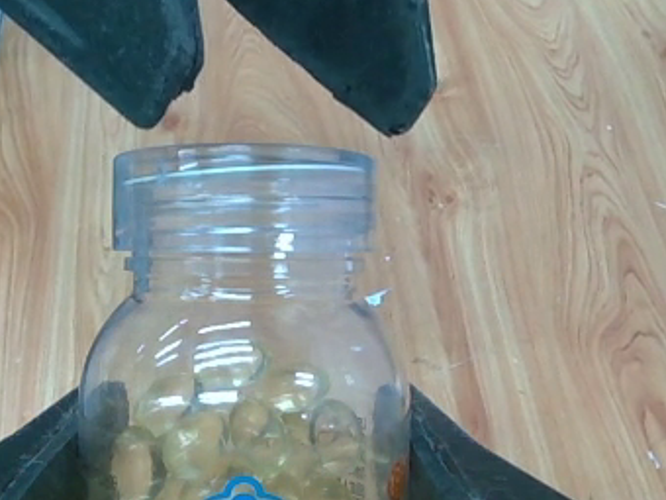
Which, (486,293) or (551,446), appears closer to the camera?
(551,446)

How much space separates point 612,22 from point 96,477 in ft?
1.824

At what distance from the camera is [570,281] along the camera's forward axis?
0.435 m

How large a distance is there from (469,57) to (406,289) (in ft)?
0.642

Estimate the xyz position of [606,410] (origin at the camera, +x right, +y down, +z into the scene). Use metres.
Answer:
(0.139, 0.082, 0.391)

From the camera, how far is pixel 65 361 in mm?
377

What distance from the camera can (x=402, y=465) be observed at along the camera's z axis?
10.5 cm

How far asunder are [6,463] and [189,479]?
0.082 ft

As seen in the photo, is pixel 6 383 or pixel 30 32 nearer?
pixel 30 32

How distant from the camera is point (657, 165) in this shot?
49.2 cm

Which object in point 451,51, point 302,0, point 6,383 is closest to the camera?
point 302,0

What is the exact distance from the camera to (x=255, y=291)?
9.7 cm

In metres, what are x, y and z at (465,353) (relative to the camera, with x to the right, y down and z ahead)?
(0.069, 0.055, 0.403)

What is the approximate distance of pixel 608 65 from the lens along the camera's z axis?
1.774 ft

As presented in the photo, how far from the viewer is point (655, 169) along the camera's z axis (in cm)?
49.0

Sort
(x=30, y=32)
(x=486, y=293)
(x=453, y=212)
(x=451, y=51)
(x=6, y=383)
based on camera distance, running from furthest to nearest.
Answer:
(x=451, y=51)
(x=453, y=212)
(x=486, y=293)
(x=6, y=383)
(x=30, y=32)

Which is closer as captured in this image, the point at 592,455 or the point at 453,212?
the point at 592,455

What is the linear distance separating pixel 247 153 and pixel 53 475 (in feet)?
0.165

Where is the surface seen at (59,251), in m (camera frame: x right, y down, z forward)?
(-0.151, 0.001, 0.413)

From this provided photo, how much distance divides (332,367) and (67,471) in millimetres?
42

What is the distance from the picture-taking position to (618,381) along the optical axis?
0.402 meters

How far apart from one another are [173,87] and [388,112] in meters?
0.066

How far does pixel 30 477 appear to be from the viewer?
0.301 ft
